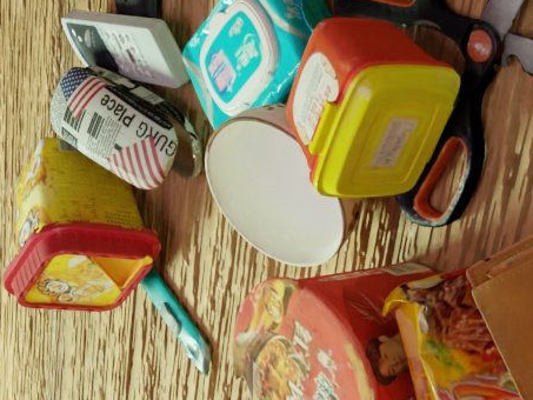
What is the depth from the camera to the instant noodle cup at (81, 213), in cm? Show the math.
Opposite edges: (55, 138), (55, 309)
Physical size parallel to the image plane ≈ 14.9 cm
Size in the image = 309 - 138 = 171 px
Focal length ≈ 1080 px
Depth = focal length × physical size / size in the image = 1080 × 14.9 / 171 = 94.1 cm
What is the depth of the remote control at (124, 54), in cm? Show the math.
Opposite edges: (65, 34), (180, 50)
Physical size parallel to the image plane ≈ 9.7 cm
Size in the image = √((180 - 65)² + (50 - 34)²) = 116 px
Depth = focal length × physical size / size in the image = 1080 × 9.7 / 116 = 90.3 cm
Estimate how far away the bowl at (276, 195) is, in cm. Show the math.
Opposite edges: (230, 118), (320, 265)
Physical size parallel to the image plane ≈ 11.5 cm
Size in the image = √((320 - 230)² + (265 - 118)²) = 172 px
Depth = focal length × physical size / size in the image = 1080 × 11.5 / 172 = 72.2 cm
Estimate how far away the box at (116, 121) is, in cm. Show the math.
Opposite edges: (58, 81), (198, 174)
Physical size parallel to the image plane ≈ 13.7 cm
Size in the image = √((198 - 58)² + (174 - 81)²) = 168 px
Depth = focal length × physical size / size in the image = 1080 × 13.7 / 168 = 88.1 cm
